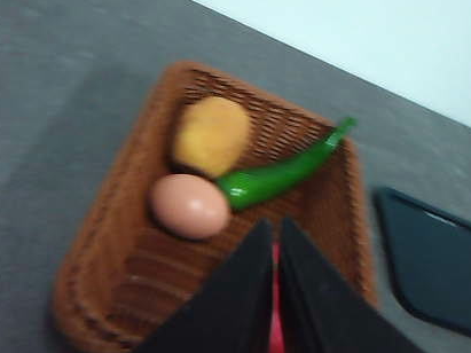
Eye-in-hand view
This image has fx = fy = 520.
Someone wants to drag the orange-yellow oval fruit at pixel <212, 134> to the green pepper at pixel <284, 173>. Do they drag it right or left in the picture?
right
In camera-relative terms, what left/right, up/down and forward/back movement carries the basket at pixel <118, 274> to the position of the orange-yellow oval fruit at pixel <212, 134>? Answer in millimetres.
right by 51 mm; up by 86 mm; forward by 76 mm
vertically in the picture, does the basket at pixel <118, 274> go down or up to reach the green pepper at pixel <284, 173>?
up
